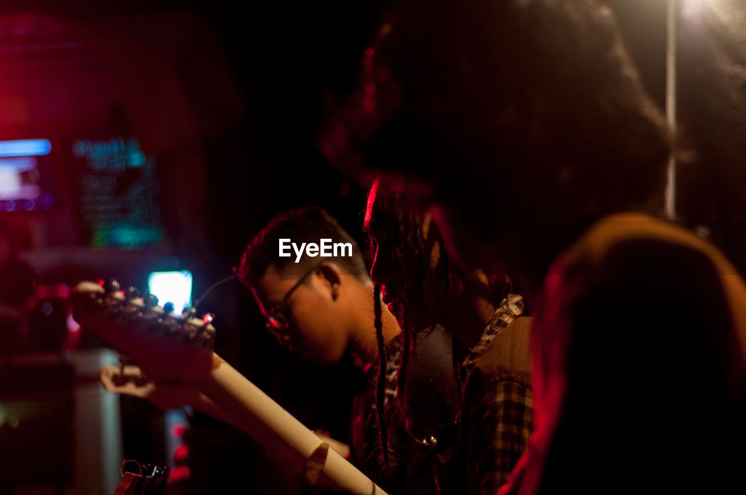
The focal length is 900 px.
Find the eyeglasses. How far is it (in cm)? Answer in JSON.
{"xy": [279, 309], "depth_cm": 134.5}
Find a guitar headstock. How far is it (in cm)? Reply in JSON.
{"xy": [146, 330], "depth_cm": 92.6}
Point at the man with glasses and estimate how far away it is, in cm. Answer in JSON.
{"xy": [314, 290], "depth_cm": 134.3}
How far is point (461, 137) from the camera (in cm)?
75.6
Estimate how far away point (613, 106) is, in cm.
74.4
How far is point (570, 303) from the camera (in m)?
0.703
